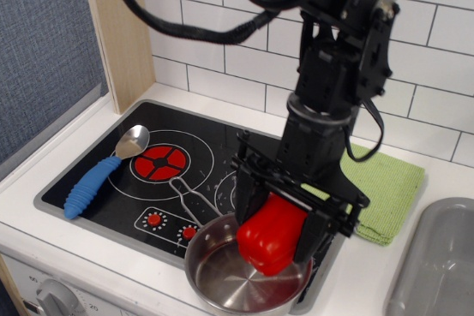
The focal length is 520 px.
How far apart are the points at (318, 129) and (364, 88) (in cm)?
3.6
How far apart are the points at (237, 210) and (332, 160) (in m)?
0.078
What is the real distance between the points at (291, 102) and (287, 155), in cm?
3.7
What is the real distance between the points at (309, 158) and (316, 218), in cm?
4.1
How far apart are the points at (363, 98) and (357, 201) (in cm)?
6.3
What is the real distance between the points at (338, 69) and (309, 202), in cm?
9.4
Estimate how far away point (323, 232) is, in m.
0.340
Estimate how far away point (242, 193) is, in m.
0.371
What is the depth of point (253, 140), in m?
0.362
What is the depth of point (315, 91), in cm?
30.7
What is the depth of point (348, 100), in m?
0.308
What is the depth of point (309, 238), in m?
0.350
